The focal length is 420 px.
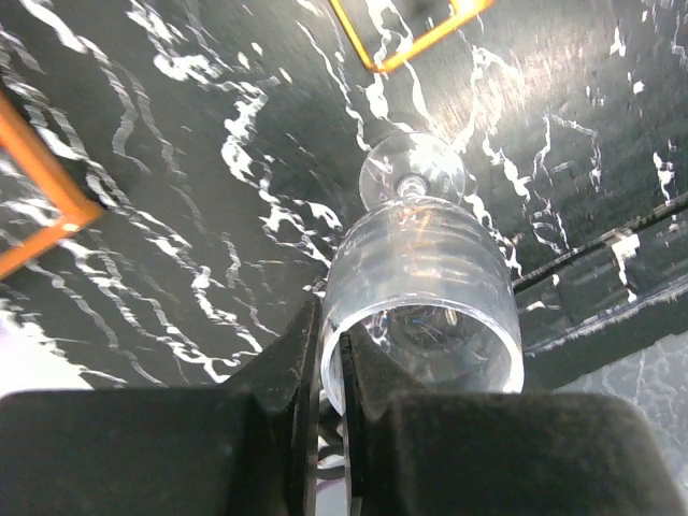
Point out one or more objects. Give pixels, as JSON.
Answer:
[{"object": "wine glass", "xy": [430, 270]}]

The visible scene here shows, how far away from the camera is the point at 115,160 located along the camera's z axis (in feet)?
0.98

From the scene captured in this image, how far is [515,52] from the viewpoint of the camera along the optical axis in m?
0.27

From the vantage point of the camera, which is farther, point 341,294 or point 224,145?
point 224,145

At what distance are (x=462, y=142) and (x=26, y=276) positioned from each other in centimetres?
35.6

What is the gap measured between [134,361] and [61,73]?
23.7 cm

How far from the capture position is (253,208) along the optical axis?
1.037ft

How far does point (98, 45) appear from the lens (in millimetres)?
267

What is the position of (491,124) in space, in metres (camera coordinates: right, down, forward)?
(0.109, -0.095, 0.293)

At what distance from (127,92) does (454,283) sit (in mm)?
264

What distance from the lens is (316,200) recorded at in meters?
0.31

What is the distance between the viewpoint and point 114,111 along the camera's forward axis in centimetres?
28.5

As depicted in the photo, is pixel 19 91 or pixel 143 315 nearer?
pixel 19 91

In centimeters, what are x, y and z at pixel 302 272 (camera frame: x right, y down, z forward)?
(-2.7, 0.9, 34.1)

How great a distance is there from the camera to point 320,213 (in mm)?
319

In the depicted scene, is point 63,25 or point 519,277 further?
point 519,277

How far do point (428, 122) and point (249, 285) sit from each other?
185 mm

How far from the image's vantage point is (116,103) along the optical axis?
28.2 cm
